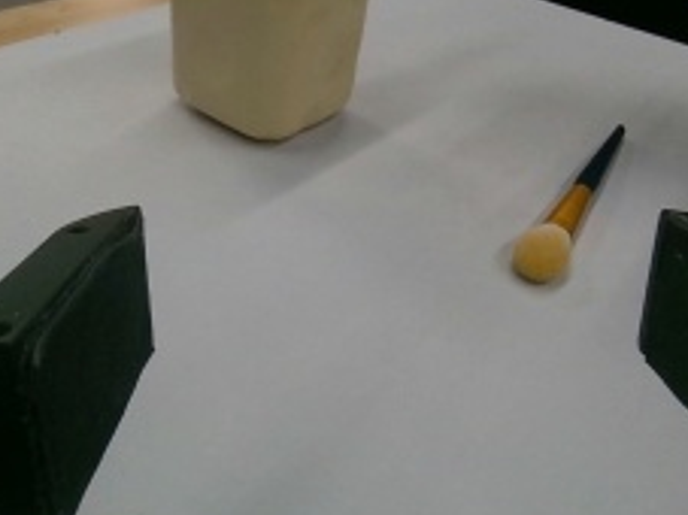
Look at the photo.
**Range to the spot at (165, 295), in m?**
0.256

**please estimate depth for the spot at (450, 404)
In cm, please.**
23.5

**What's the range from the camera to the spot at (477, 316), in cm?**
27.1

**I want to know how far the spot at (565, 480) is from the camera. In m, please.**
0.218

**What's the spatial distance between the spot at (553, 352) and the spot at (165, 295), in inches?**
6.1

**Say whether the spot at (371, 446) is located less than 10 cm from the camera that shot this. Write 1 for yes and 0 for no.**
0

